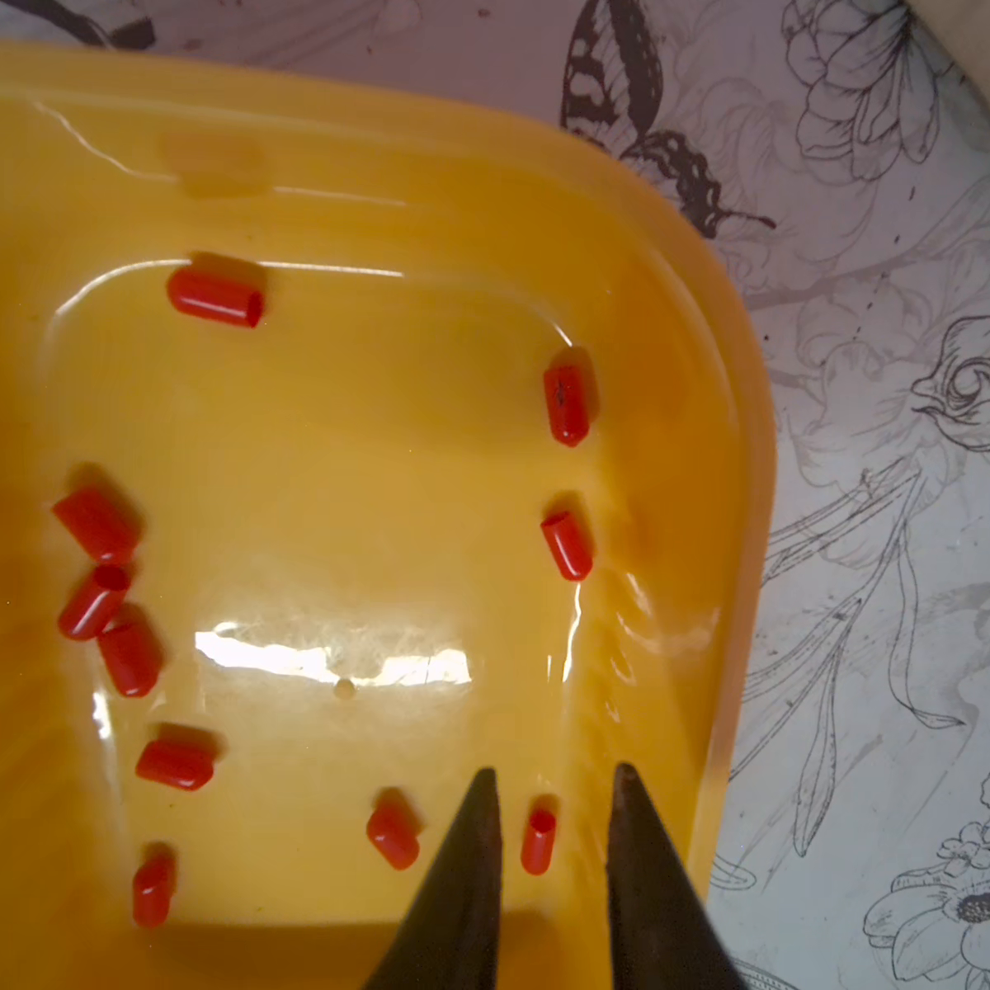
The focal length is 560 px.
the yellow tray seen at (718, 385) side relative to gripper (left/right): right
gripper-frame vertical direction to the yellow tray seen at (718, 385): up
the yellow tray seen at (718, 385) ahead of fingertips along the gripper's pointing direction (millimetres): 20
